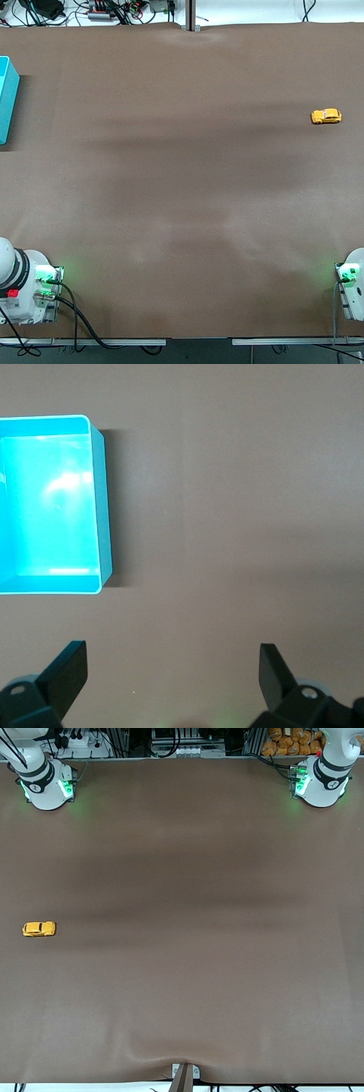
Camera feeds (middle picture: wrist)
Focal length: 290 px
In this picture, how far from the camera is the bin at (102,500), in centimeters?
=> About 59.6 cm
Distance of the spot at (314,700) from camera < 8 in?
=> Yes
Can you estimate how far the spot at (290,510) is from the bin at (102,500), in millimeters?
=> About 387 mm
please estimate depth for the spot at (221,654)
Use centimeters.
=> About 67.0 cm
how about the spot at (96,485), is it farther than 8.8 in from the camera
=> Yes
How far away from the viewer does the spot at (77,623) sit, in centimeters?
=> About 68.3 cm
